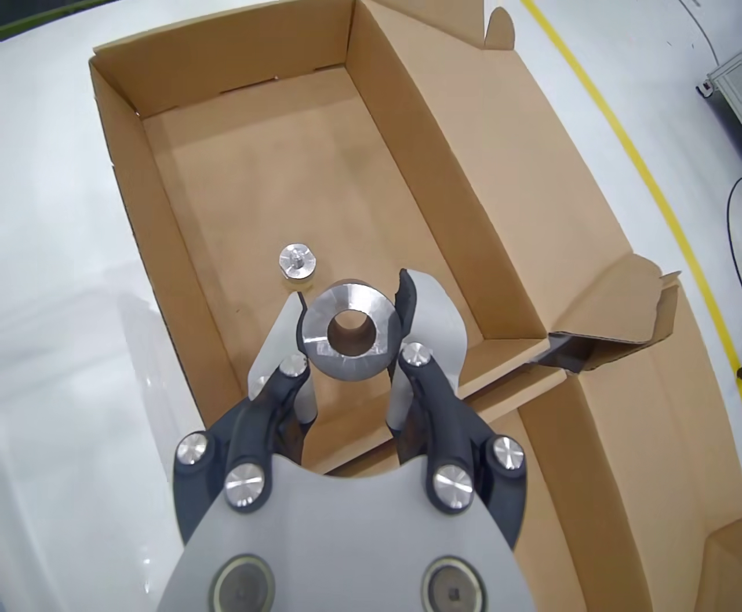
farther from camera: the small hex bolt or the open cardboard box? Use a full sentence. Of the small hex bolt and the open cardboard box, the one with the larger depth is the open cardboard box.
